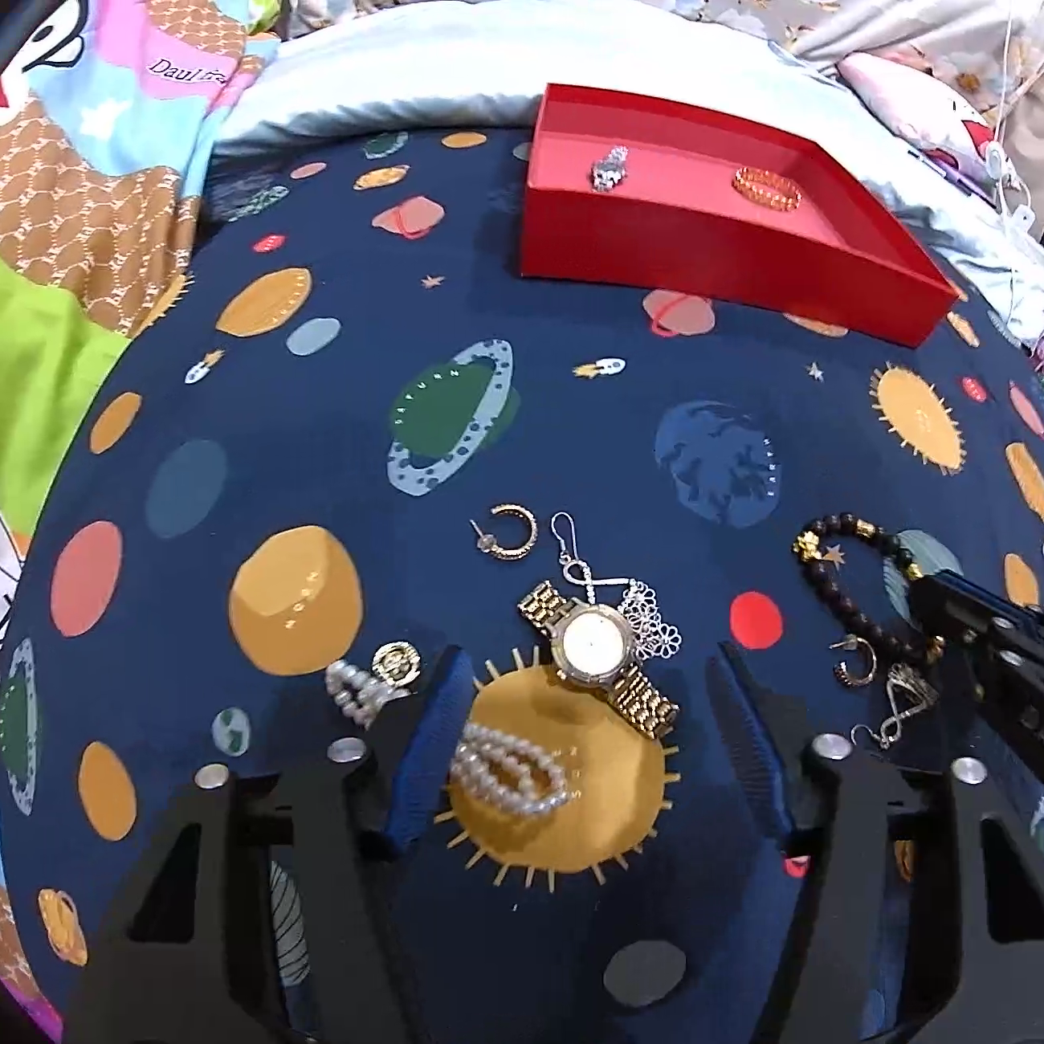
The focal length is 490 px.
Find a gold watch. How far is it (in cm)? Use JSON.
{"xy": [601, 643], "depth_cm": 12.9}
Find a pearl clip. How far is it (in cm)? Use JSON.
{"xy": [512, 776], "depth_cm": 11.7}
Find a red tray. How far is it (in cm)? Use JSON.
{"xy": [717, 250], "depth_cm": 19.6}
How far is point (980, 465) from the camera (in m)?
0.210
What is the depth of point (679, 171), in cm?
30.3
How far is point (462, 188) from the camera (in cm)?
25.2
